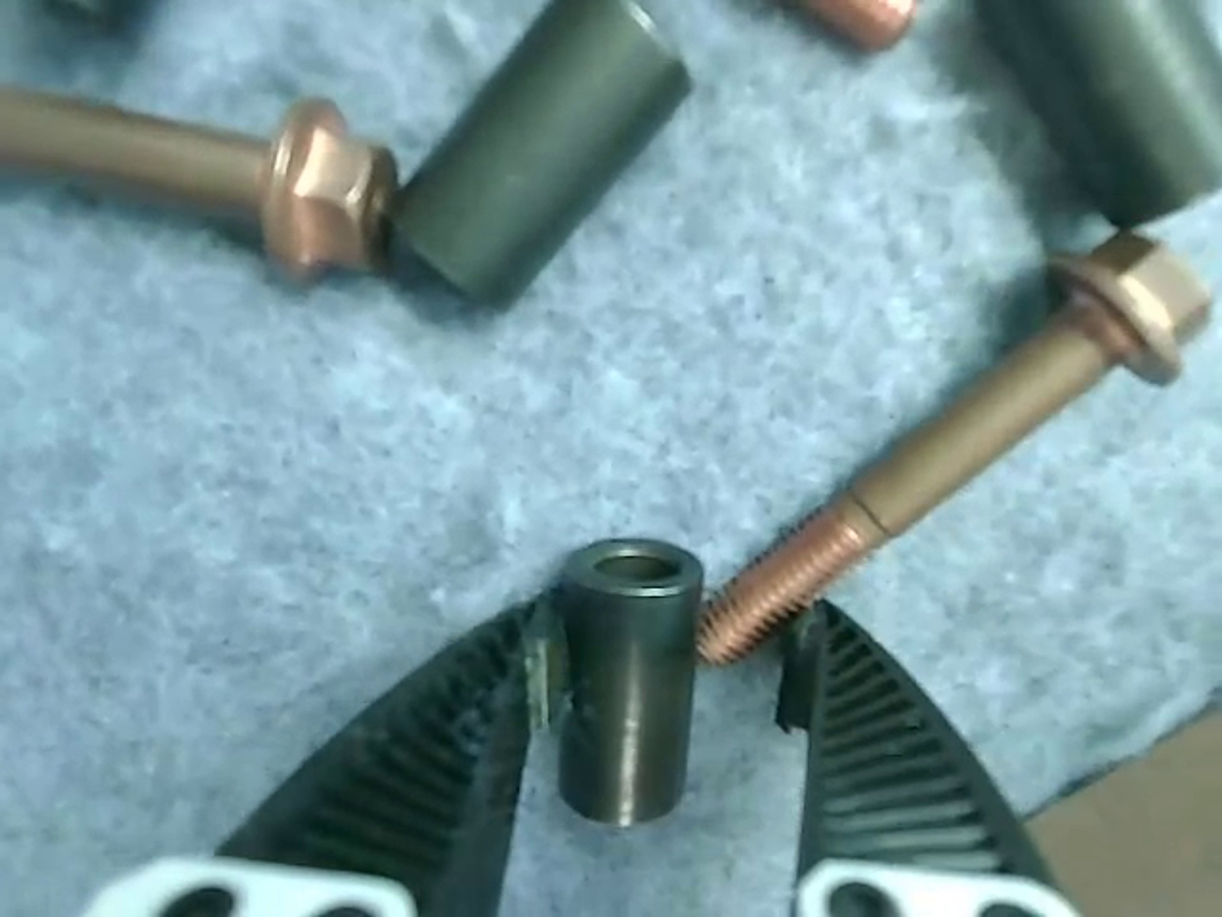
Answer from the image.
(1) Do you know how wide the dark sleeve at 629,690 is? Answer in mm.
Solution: 16
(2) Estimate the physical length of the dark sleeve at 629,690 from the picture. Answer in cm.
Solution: 3.7
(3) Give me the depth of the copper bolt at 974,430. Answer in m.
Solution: 0.109
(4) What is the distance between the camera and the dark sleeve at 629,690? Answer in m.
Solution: 0.107
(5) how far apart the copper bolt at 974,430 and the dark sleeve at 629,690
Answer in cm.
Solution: 5.4
